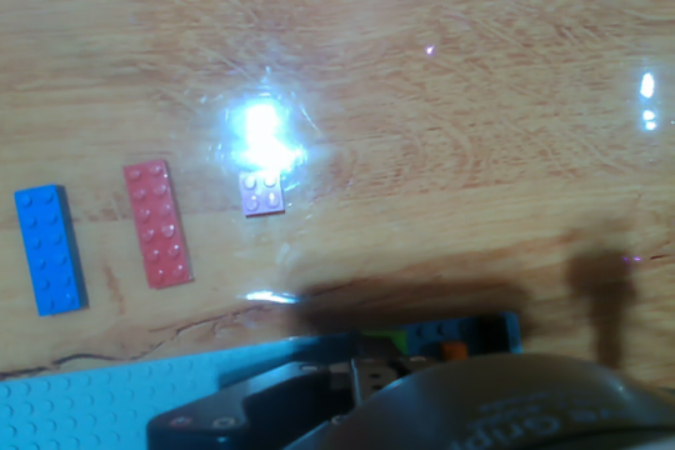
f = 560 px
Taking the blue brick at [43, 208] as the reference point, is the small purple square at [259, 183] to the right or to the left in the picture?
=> right
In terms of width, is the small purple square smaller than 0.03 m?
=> yes
